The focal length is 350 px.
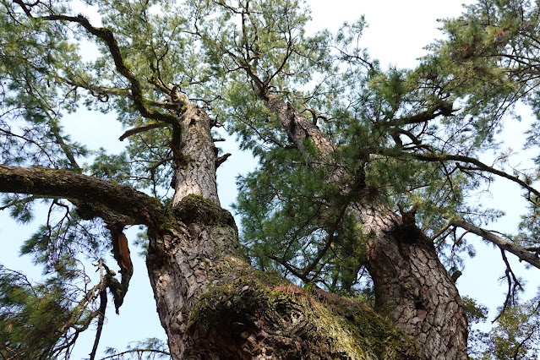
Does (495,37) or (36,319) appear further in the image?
(495,37)

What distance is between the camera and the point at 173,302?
2.27 m

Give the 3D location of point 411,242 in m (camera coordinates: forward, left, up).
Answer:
(3.01, -1.23, -0.55)

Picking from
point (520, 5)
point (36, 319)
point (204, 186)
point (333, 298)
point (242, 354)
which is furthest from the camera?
point (520, 5)

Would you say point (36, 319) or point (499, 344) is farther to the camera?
point (499, 344)

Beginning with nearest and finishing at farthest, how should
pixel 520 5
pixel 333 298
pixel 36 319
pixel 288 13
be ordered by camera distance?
pixel 333 298, pixel 36 319, pixel 520 5, pixel 288 13

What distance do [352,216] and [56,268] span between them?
9.63 ft

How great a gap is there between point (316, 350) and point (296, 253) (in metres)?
2.18

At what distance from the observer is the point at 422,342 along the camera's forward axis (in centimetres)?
231

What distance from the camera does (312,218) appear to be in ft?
10.9

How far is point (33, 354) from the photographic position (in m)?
2.80

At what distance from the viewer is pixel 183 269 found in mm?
2336

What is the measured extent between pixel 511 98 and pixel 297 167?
411cm

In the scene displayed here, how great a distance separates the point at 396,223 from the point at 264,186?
2.50 metres

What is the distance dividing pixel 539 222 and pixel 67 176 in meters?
6.90

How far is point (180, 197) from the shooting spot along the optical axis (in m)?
3.31

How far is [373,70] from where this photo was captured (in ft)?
16.2

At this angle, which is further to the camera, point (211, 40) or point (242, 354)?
point (211, 40)

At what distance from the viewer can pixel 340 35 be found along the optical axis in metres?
6.27

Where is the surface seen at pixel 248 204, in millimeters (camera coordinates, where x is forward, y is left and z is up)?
(4262, 271, -297)

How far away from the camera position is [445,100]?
4.47 meters

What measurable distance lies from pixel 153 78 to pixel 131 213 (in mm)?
4294

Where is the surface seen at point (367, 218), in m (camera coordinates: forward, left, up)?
(3.34, -0.94, -0.37)
